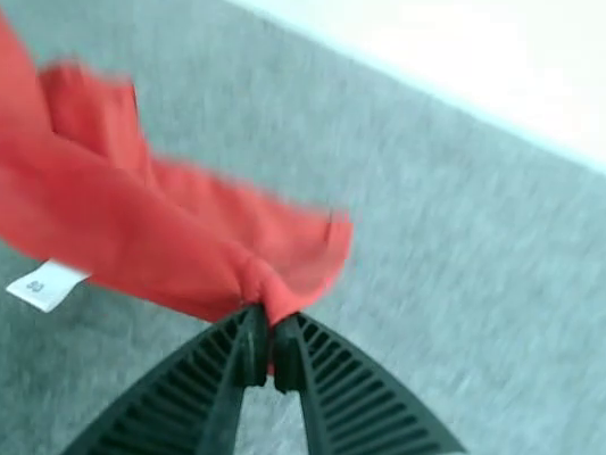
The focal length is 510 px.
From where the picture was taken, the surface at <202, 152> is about 423 mm away.
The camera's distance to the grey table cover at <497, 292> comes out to 386 mm.
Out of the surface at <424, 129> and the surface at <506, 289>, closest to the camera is the surface at <506, 289>.
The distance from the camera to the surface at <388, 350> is 346 mm.
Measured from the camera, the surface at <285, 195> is 408 mm away.
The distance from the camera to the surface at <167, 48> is 496 mm.
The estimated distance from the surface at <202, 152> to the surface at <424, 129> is 205 mm.
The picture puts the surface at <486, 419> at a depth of 333 mm.
